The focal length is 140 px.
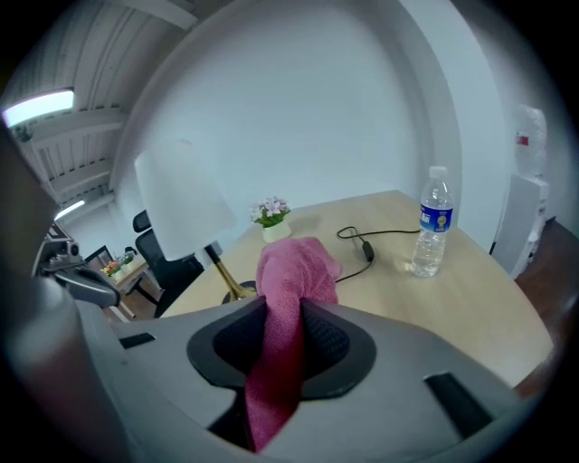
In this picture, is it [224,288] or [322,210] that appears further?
[322,210]

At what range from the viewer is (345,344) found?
5.1 centimetres

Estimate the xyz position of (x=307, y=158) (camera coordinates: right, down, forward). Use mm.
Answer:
(141, -463, 824)

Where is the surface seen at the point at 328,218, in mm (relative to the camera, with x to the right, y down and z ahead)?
(216, -56, 659)

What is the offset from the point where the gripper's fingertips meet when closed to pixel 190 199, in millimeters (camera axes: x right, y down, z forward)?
(-138, -99, 74)

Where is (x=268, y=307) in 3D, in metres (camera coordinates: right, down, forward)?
(-0.013, 0.057, 0.093)

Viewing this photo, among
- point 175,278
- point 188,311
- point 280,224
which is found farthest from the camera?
point 175,278

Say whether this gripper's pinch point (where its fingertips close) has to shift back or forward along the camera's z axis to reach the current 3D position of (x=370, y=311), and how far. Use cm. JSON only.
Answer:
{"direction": "forward", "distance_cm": 10.8}

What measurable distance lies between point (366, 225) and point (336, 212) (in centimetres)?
23.6

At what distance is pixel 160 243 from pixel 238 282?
11.38 inches

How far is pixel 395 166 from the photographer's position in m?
0.680

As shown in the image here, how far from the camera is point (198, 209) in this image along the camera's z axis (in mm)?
189

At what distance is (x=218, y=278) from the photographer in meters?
0.473

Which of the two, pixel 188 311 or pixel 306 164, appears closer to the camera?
pixel 188 311

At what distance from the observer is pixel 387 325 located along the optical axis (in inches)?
2.01

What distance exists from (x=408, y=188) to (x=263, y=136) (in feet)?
3.441

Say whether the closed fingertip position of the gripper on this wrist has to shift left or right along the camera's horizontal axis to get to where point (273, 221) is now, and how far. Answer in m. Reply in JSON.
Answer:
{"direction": "left", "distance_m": 0.044}

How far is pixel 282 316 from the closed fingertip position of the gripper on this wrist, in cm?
2.1

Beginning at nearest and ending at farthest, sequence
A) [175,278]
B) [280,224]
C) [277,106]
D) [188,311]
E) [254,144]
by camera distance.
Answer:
[188,311] → [280,224] → [277,106] → [254,144] → [175,278]

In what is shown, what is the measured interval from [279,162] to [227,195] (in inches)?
21.77

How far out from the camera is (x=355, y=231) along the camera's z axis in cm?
48.2

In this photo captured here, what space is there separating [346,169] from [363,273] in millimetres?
717

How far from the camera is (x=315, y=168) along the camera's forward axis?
83.8 centimetres

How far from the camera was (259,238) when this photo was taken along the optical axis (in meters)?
0.703

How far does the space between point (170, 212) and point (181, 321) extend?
18.3 centimetres

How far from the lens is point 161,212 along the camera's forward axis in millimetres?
164

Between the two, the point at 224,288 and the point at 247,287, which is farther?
the point at 224,288
